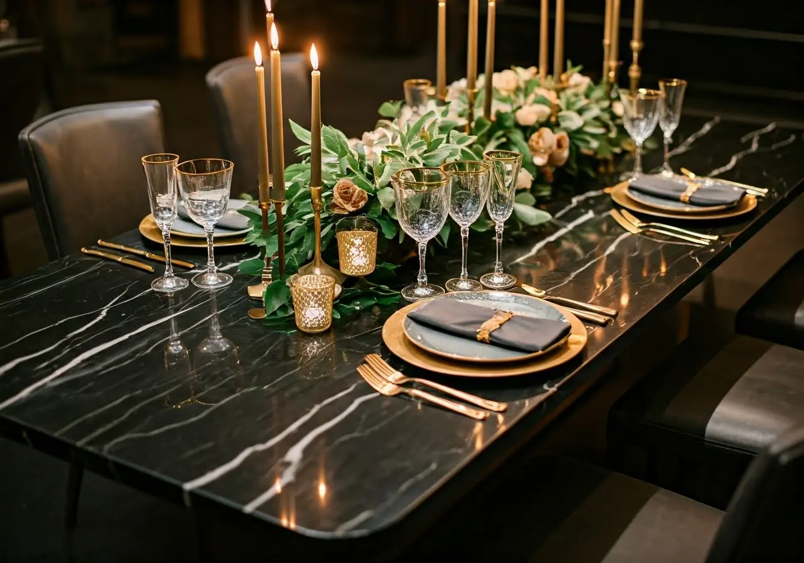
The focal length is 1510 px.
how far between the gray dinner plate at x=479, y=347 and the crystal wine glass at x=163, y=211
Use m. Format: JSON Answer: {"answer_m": 0.66}
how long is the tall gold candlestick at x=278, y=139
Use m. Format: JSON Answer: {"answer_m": 0.41}
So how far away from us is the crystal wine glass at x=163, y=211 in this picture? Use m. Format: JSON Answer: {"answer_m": 2.69}
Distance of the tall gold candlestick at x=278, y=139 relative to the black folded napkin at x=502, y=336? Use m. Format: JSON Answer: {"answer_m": 0.49}
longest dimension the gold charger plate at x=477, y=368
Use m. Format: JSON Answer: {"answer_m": 0.31}
